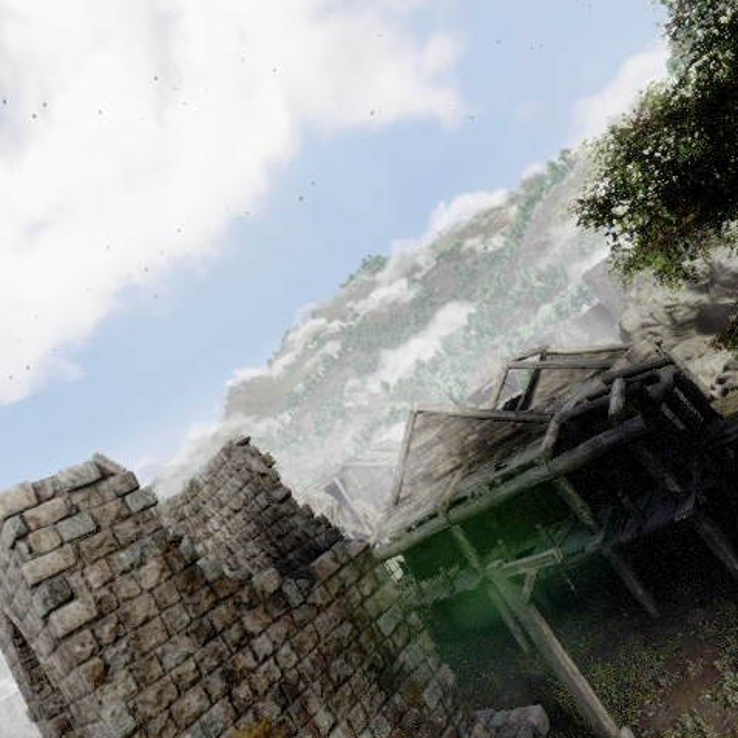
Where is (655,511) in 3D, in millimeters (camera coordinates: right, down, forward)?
(7618, 3945, 13556)

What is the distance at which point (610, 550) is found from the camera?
44.0 feet

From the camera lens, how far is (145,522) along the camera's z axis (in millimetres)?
8219

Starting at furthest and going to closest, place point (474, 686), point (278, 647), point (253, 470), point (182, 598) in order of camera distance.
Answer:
1. point (474, 686)
2. point (253, 470)
3. point (278, 647)
4. point (182, 598)

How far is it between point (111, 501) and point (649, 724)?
11.8 metres

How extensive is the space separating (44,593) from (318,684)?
490cm

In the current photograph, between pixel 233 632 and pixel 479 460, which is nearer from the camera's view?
pixel 233 632

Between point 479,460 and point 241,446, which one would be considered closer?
point 241,446

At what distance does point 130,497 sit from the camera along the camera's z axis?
825 cm

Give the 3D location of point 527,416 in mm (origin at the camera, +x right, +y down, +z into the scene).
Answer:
(5402, 1779, 17460)

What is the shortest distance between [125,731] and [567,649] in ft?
42.3

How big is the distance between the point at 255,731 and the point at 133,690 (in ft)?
6.85

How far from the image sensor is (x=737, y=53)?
9.39 meters

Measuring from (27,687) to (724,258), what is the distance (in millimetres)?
37945

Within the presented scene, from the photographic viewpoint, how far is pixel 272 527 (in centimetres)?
1230

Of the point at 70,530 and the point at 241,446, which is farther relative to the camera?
the point at 241,446

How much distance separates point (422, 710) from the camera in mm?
9391

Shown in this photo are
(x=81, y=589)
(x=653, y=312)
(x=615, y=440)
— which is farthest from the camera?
(x=653, y=312)

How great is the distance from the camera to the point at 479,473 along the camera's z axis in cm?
1762

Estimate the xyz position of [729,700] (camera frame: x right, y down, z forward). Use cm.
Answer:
(686, 641, 946)

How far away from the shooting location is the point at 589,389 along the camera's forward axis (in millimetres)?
19141

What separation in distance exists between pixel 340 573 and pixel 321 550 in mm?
1347

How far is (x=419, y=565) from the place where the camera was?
20999mm
